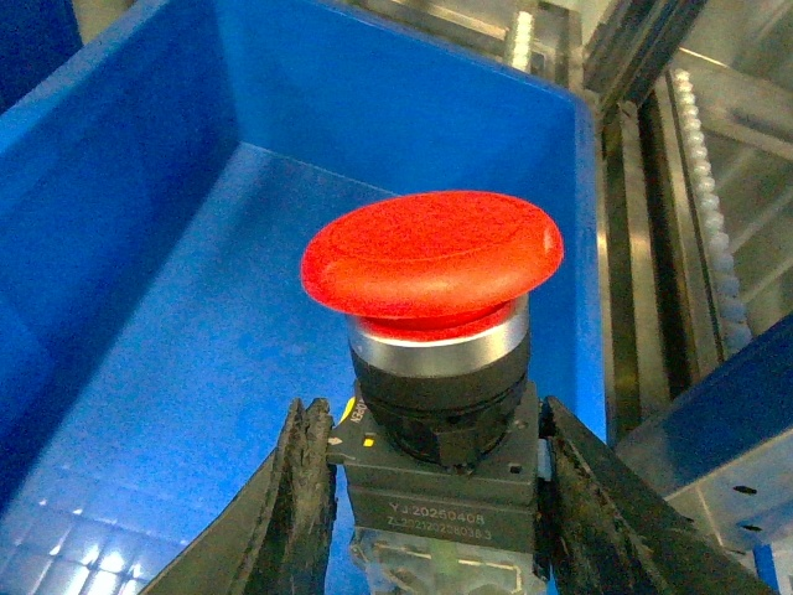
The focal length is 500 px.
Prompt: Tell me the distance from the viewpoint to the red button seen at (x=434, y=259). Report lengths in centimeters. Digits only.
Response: 6.7

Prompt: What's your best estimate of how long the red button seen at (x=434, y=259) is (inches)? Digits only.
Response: 1.5

